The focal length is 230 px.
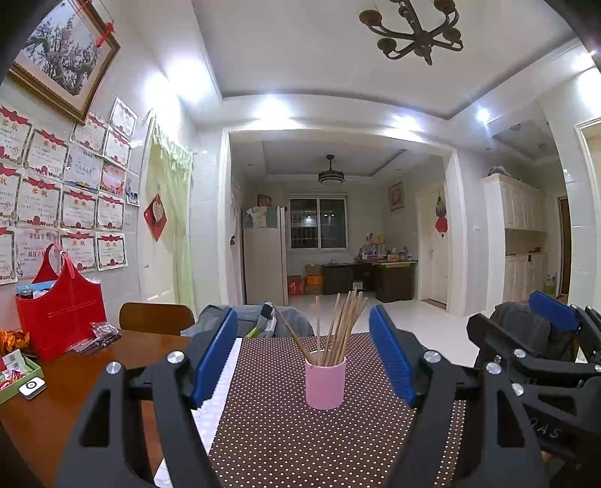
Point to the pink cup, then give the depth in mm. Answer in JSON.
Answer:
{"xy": [325, 383], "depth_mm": 379}

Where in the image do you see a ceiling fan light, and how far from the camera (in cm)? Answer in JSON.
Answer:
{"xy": [331, 176], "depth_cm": 387.7}

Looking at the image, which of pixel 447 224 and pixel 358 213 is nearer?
pixel 447 224

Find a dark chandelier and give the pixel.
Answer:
(417, 29)

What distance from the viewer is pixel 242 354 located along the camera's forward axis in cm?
63.3

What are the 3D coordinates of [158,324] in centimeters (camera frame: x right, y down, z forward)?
(-67.9, 34.7, 89.9)

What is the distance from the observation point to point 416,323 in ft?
9.000

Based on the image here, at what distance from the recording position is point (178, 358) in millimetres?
76

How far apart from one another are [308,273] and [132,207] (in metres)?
4.205

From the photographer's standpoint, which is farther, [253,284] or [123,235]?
[253,284]

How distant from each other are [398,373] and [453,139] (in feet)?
12.294

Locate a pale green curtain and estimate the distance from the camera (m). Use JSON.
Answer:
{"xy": [169, 225], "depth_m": 2.002}

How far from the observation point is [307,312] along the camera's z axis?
11.868 ft

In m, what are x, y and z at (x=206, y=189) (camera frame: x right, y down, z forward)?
(-1.059, -0.675, 2.344)

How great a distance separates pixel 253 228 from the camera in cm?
385.4

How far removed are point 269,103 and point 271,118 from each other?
0.973 ft

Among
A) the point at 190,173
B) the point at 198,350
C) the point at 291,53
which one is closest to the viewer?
the point at 198,350

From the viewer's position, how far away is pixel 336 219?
5.281m

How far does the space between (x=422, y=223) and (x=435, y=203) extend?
456 millimetres

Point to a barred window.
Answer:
(319, 226)

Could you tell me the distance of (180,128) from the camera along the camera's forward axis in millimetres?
1862

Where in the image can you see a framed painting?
[62, 56]

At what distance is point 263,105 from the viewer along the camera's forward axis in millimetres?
2145
